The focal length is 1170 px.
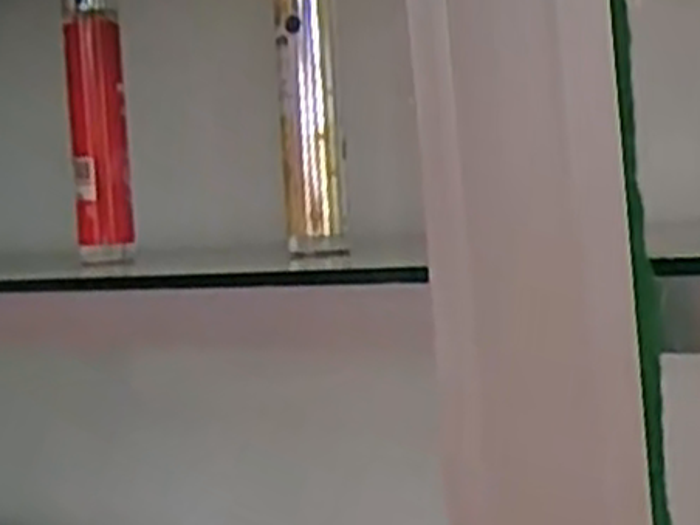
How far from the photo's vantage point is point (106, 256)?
61.1 cm

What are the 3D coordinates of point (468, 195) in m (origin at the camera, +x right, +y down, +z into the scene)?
(0.031, -0.017, 0.300)

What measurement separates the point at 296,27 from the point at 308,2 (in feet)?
0.04

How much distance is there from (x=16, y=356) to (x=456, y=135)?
80.3cm

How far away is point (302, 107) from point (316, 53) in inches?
1.00

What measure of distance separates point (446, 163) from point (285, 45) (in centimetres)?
22.9

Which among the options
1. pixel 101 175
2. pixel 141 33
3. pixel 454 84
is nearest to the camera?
pixel 454 84

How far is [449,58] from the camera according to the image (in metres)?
0.30

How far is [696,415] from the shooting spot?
531 millimetres

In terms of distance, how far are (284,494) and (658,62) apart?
0.80m

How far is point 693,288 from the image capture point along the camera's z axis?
20.63 inches

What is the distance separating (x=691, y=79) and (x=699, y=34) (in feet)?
0.07

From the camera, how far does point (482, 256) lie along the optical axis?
30.0 centimetres

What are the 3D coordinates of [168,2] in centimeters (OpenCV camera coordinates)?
(-14.5, -20.8, 93.2)

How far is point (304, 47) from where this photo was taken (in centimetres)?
51.5

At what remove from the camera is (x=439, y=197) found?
0.30 meters

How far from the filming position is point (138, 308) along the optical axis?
109.7 centimetres

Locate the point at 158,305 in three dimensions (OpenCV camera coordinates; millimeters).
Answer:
(-180, 41, 1111)

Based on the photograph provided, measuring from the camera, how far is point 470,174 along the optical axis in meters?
0.30

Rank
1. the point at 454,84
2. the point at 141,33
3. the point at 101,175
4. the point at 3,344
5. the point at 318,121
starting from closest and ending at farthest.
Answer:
the point at 454,84
the point at 318,121
the point at 101,175
the point at 141,33
the point at 3,344

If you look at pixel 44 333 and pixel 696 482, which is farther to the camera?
pixel 44 333

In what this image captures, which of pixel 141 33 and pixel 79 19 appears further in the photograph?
pixel 141 33

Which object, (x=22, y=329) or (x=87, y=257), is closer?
(x=87, y=257)
